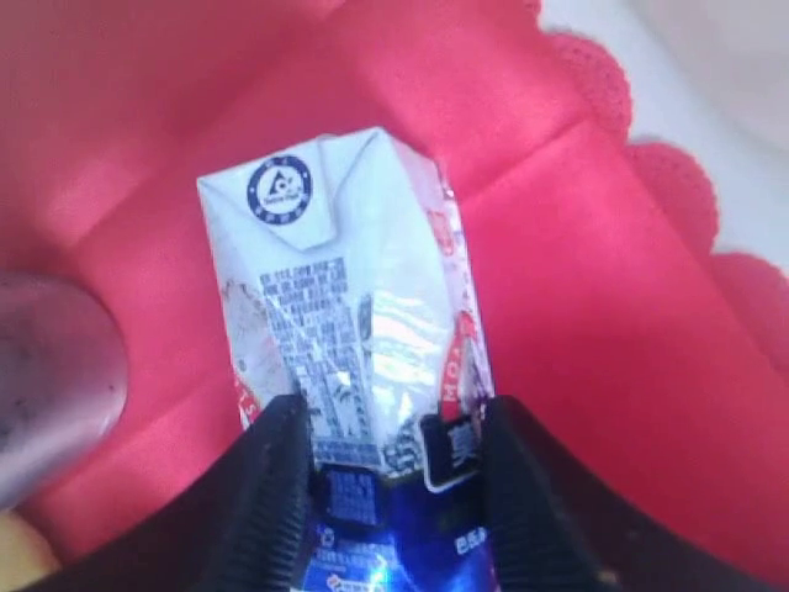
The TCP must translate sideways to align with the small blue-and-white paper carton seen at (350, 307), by 0.9 cm to the left.
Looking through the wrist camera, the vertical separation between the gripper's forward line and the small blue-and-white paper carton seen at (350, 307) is 3.2 cm up.
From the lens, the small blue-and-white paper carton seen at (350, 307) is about 10.3 cm away.
